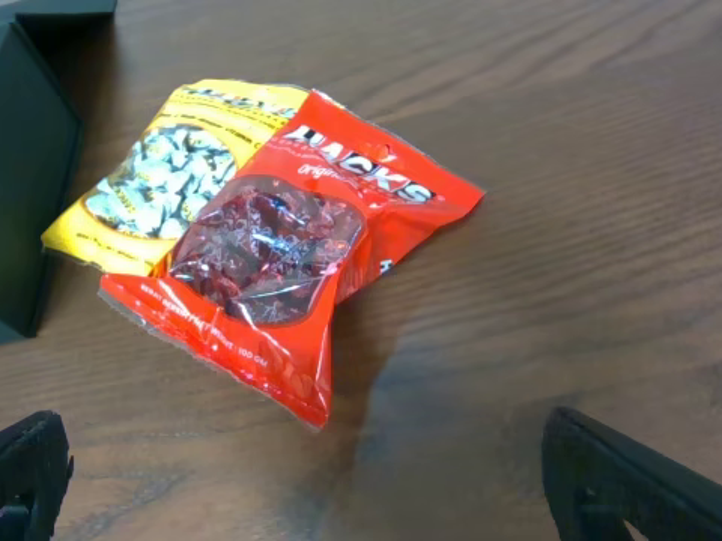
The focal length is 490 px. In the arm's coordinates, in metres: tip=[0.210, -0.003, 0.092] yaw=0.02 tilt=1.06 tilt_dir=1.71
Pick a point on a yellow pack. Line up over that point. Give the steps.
Yellow pack: pixel (218, 119)
Spot straight below the gripper: (352, 525)
Gap right in the image ≈ -0.064 m
Gap up in the image ≈ 0.210 m
Image right, in the arm's axes = (cos(yaw), sin(yaw)) = (cos(0.02), sin(0.02)) = (1.000, 0.020)
Image up, in the arm's axes = (-sin(yaw), cos(yaw)) = (-0.020, 1.000)
Move = gap right × image right + gap up × image up = -0.064 × (1.000, 0.020) + 0.210 × (-0.020, 1.000) = (-0.068, 0.209) m
New position = tip + move = (0.210, -0.003) + (-0.068, 0.209) = (0.142, 0.206) m
Length of the move = √((-0.068)² + 0.209²) = 0.220 m
Already lined up (within 0.02 m)? 0.220 ≥ 0.02, so no
